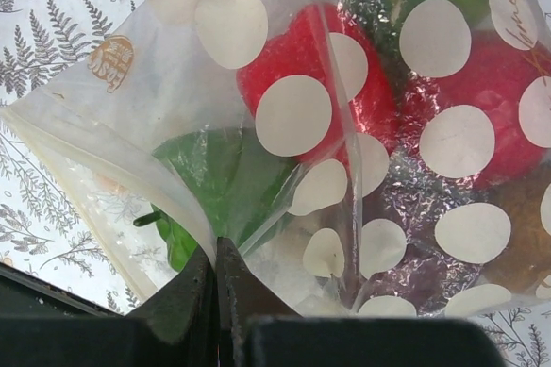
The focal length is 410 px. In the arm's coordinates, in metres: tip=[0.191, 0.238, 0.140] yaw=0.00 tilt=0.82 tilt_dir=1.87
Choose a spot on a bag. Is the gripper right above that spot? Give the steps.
Bag: at (319, 113)
Where the gripper would land: (279, 206)
Offset right in the image ≈ 0.034 m
Offset up in the image ≈ 0.050 m
Image right, in the arm's axes = (cos(yaw), sin(yaw)) = (cos(0.00), sin(0.00)) = (1.000, 0.000)
Image up, in the arm's axes = (-sin(yaw), cos(yaw)) = (0.000, 1.000)
Move = offset right × image right + offset up × image up = 0.034 × (1.000, 0.000) + 0.050 × (0.000, 1.000) = (0.034, 0.050) m
New position = tip + move = (0.191, 0.238) + (0.034, 0.050) = (0.225, 0.288) m
Length of the move = √(0.034² + 0.050²) = 0.060 m
Lined up (within 0.02 m)? 0.060 ≥ 0.02, so no
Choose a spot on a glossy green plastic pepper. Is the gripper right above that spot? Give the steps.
Glossy green plastic pepper: at (236, 176)
Where the gripper would land: (279, 206)
Offset right in the image ≈ 0.003 m
Offset up in the image ≈ 0.026 m
Image right, in the arm's axes = (cos(yaw), sin(yaw)) = (cos(0.00), sin(0.00)) = (1.000, 0.000)
Image up, in the arm's axes = (-sin(yaw), cos(yaw)) = (0.000, 1.000)
Move = offset right × image right + offset up × image up = 0.003 × (1.000, 0.000) + 0.026 × (0.000, 1.000) = (0.003, 0.026) m
New position = tip + move = (0.191, 0.238) + (0.003, 0.026) = (0.194, 0.264) m
Length of the move = √(0.003² + 0.026²) = 0.026 m
Lined up (within 0.02 m)? 0.026 ≥ 0.02, so no
